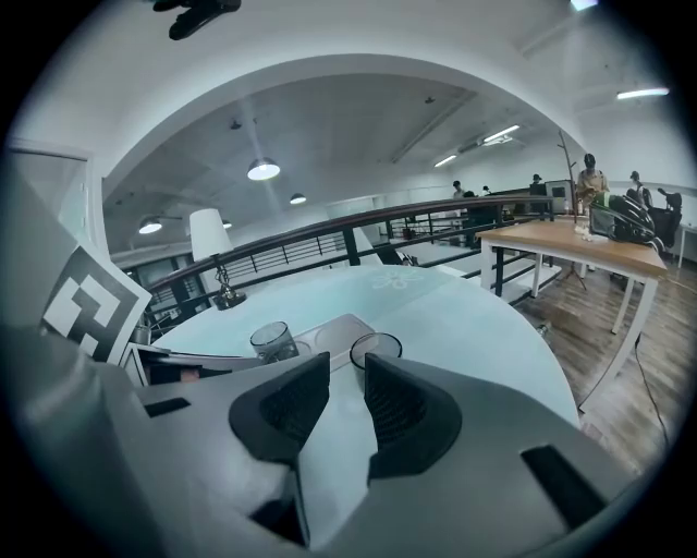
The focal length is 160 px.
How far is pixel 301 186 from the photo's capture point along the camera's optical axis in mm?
4833

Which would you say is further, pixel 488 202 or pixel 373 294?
pixel 488 202

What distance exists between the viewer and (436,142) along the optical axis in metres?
3.844

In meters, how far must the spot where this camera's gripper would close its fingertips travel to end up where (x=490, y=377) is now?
0.170

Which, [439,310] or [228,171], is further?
[228,171]

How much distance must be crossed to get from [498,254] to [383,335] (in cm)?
153.0

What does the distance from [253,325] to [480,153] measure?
255.48 inches

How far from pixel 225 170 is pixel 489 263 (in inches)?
211.20

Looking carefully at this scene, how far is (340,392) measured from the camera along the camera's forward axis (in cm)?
15.9

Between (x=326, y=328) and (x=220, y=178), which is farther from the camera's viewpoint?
(x=220, y=178)

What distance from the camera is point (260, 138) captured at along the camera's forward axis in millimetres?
2687

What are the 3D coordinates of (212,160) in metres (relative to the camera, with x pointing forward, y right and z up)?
(2.625, -3.064, 2.606)

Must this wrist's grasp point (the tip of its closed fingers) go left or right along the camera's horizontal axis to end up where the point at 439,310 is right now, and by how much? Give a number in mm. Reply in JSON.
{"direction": "right", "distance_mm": 173}

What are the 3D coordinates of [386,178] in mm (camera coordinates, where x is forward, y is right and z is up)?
(5140, 1283, 3382)

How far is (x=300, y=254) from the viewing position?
5.863 meters

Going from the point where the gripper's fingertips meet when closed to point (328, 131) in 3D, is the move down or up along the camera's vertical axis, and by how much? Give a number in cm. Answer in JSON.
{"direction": "up", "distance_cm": 344.6}

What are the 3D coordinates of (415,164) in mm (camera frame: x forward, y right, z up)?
(4921, 2340, 3944)

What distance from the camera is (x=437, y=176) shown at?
5092 millimetres

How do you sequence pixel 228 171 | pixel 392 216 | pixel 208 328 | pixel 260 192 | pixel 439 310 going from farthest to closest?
pixel 260 192
pixel 228 171
pixel 392 216
pixel 208 328
pixel 439 310

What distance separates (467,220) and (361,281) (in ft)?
10.746

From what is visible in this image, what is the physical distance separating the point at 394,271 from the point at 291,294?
0.352 meters

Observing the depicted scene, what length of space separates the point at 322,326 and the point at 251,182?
5.735 meters

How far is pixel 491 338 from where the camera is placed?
0.579 ft

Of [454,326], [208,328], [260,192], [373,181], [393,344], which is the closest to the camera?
[393,344]

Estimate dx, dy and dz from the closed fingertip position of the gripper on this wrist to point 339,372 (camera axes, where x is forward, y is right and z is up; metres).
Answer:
(0.085, -0.005, -0.068)

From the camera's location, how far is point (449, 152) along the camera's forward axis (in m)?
4.246

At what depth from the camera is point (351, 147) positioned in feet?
13.139
